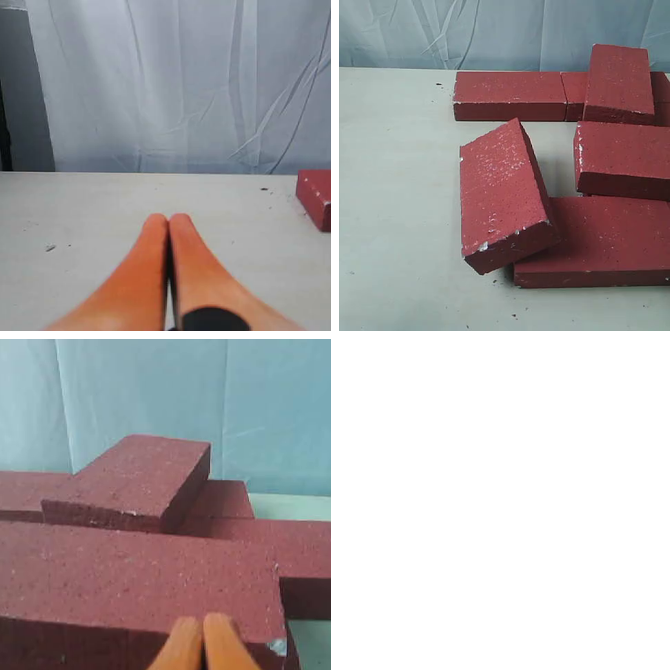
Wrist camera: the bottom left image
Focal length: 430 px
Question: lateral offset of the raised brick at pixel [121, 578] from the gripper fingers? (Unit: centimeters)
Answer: Left 6 centimeters.

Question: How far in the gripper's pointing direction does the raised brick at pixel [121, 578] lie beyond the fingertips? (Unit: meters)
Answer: 0.17 meters.

